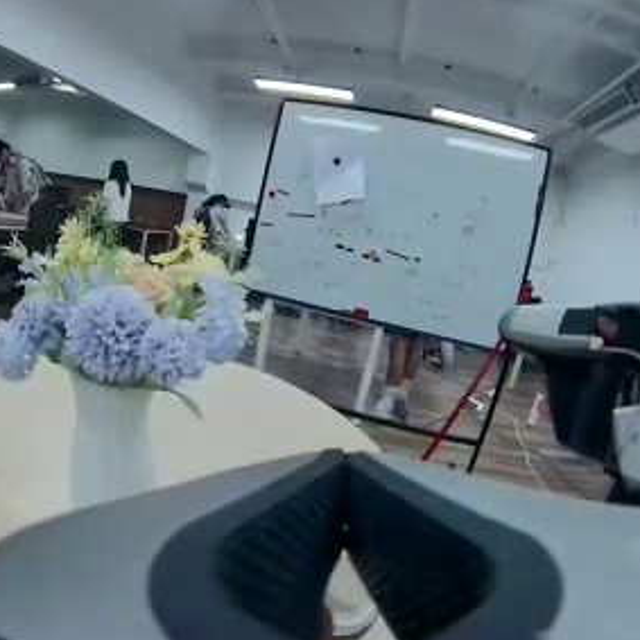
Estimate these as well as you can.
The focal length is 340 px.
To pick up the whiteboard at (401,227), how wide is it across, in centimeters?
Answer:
115.9 centimeters
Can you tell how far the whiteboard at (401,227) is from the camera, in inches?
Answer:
53.4 inches
